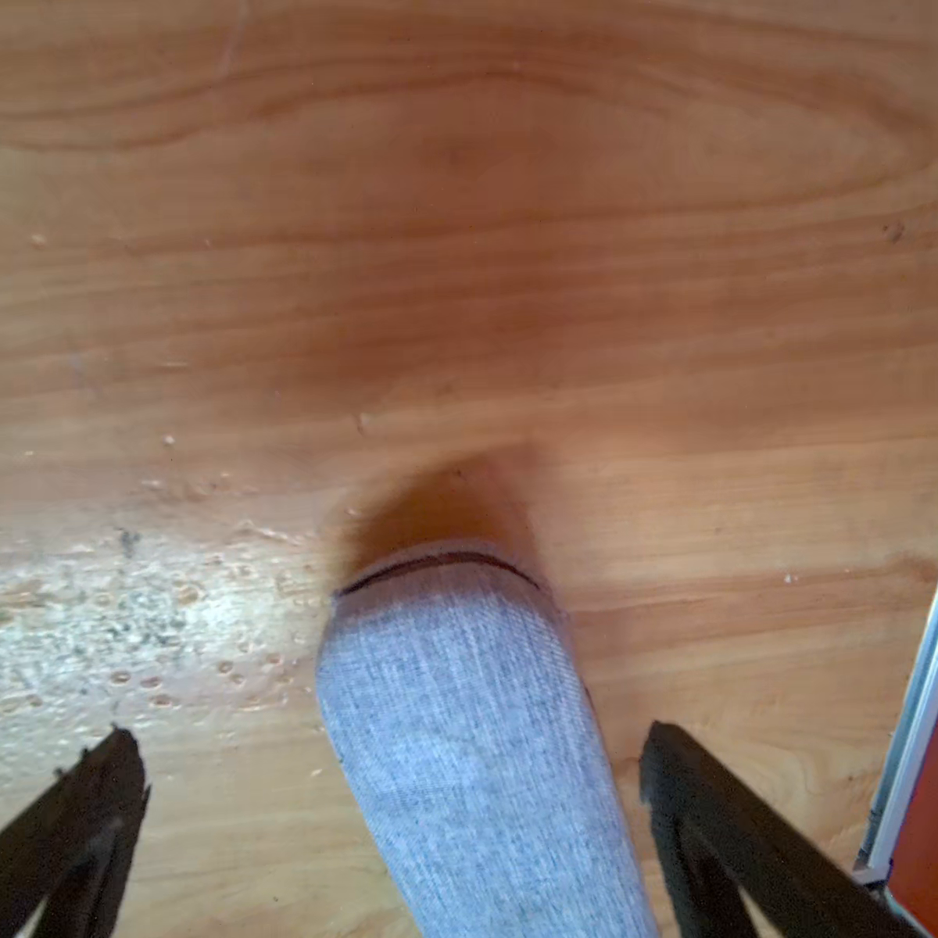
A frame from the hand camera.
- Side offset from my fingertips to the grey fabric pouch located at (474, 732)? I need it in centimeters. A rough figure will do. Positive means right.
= 2
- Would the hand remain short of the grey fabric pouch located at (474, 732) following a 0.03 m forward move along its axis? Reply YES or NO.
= NO
